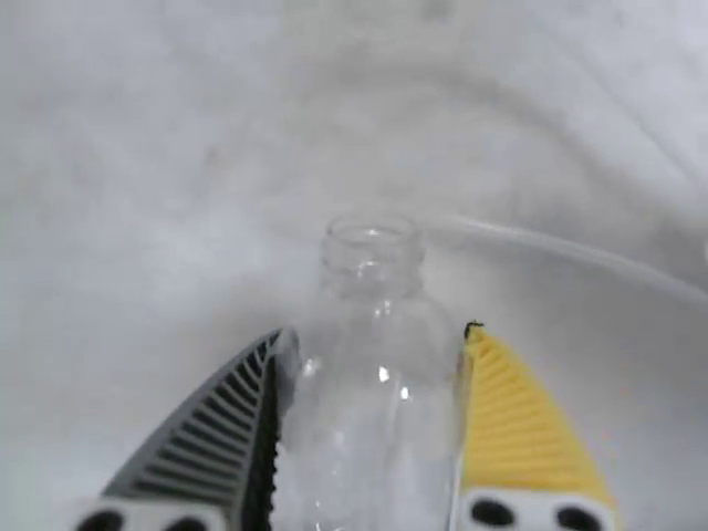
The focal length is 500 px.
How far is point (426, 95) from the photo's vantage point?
0.106m

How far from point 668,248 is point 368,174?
7.4 cm

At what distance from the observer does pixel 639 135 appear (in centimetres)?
10.9

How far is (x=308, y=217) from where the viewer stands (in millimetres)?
118

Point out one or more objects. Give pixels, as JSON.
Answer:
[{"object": "thin clear tube", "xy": [578, 250]}, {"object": "clear bottle", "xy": [370, 331]}]

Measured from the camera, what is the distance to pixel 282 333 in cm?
13.7

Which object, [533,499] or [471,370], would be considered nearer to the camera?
[533,499]

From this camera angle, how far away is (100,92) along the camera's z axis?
0.350ft

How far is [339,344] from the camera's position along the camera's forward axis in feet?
0.445

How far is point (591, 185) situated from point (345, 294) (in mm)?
65

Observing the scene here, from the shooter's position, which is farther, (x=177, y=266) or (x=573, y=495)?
(x=177, y=266)

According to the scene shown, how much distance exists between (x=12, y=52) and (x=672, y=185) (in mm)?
146

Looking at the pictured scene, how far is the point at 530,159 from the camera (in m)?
0.112

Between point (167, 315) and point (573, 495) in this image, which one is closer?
point (573, 495)

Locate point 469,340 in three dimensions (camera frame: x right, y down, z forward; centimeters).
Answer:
(3.0, 1.9, 13.3)

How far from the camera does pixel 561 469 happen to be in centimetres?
9.6

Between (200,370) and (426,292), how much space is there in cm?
6.5

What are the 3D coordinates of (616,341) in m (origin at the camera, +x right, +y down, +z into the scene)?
(0.068, 0.019, 0.131)
